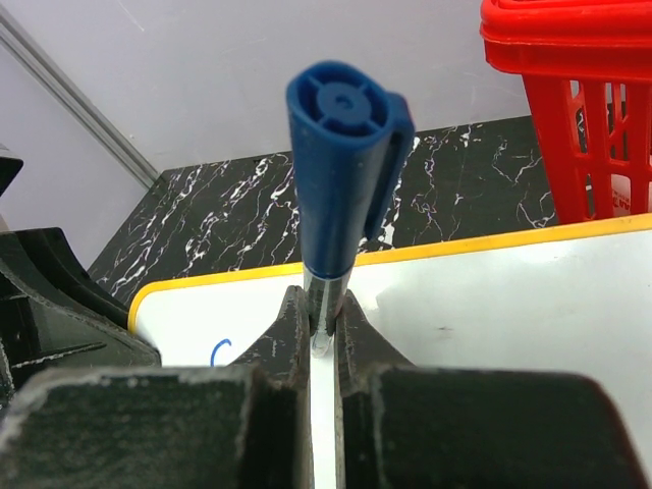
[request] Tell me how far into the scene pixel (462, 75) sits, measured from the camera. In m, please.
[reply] 0.454 m
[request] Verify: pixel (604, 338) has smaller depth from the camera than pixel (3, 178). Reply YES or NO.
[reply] YES
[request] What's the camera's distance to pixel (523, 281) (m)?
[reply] 0.162 m
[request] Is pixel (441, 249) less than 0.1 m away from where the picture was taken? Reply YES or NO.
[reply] NO
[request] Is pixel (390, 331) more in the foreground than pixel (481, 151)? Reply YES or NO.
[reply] YES
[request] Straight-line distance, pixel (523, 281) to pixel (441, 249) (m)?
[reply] 0.036 m
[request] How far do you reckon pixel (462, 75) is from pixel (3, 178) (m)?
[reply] 0.439 m
